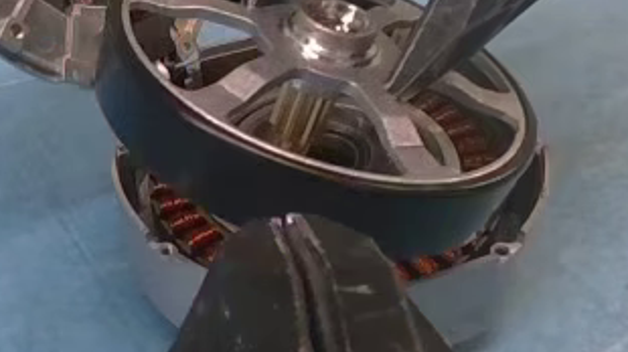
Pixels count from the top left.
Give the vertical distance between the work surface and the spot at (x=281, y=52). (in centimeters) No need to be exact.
Its height is 7 cm.
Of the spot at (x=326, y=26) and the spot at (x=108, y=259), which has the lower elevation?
The spot at (x=108, y=259) is lower.
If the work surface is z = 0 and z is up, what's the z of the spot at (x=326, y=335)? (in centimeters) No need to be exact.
It's 9 cm up.
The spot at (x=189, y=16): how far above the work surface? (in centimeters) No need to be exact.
It's 7 cm up.
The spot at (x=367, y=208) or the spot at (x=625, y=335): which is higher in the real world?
The spot at (x=367, y=208) is higher.
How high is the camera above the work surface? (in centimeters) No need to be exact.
The camera is at 15 cm.
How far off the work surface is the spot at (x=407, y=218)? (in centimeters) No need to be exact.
Its height is 6 cm.
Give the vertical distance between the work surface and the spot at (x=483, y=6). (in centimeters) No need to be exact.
It's 8 cm up.
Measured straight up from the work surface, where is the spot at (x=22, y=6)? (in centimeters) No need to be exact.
It's 6 cm up.
